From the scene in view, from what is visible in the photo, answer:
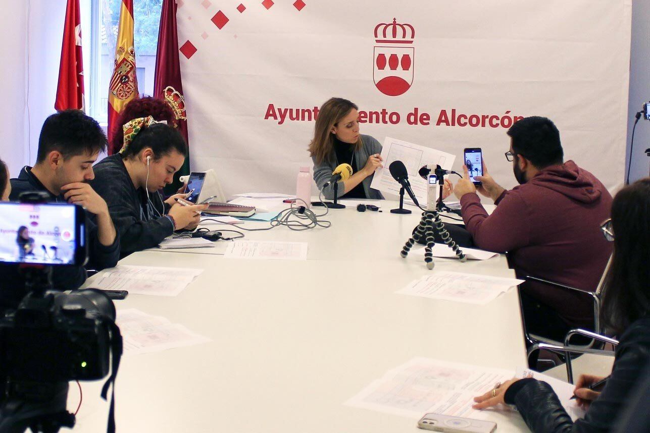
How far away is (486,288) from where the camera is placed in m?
1.95

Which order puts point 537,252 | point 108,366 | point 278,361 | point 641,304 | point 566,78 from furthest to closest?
point 566,78
point 537,252
point 278,361
point 641,304
point 108,366

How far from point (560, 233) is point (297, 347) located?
1350 mm

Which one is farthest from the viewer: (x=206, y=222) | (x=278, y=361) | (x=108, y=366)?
(x=206, y=222)

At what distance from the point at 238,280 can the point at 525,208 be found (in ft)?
3.59

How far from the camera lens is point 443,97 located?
456cm

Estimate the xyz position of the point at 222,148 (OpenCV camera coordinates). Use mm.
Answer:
(-743, -496, 4777)

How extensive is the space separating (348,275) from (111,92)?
307cm

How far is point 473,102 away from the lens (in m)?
4.55

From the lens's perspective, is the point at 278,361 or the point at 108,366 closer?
the point at 108,366

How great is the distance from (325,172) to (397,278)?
1.76m

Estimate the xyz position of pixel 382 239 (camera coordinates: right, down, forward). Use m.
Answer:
(0.23, 0.09, 2.70)

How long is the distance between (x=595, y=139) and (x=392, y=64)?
4.82 feet

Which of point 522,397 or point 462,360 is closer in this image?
point 522,397

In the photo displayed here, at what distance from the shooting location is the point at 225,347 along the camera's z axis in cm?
142

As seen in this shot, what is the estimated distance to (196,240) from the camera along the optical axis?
2.52 metres

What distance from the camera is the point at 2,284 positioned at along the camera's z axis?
1536mm

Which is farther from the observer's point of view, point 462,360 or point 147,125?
point 147,125

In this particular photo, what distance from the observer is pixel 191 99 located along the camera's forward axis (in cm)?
476

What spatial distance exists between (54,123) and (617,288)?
1663mm

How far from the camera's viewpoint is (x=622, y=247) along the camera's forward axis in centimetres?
113

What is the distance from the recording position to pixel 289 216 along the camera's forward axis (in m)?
3.13

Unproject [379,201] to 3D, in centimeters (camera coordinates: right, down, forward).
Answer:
(32, -9, 382)
